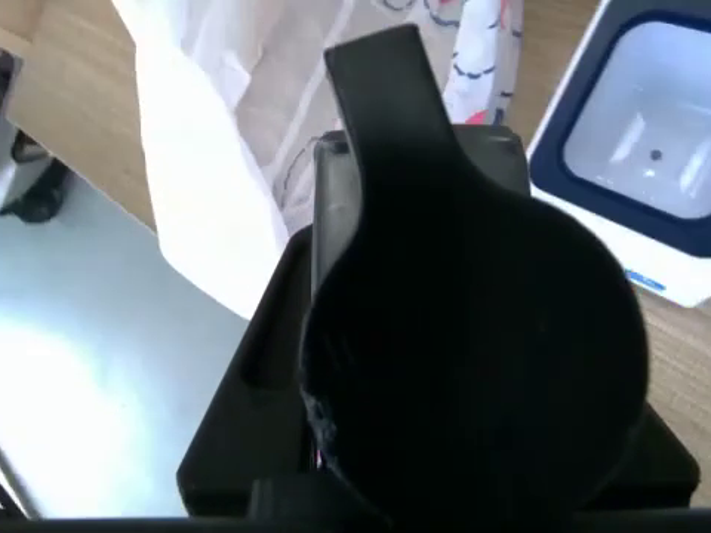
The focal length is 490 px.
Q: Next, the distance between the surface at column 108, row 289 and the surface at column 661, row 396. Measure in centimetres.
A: 160 centimeters
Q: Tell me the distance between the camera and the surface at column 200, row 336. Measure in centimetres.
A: 137 centimeters
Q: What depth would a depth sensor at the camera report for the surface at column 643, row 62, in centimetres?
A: 19 centimeters
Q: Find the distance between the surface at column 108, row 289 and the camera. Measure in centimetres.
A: 154 centimeters
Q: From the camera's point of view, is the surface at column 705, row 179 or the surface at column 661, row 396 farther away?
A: the surface at column 661, row 396
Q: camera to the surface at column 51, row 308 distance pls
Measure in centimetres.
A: 166 centimeters
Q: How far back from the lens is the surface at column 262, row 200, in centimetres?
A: 25 centimeters
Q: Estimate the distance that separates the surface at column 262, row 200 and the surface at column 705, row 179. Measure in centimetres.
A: 19 centimeters
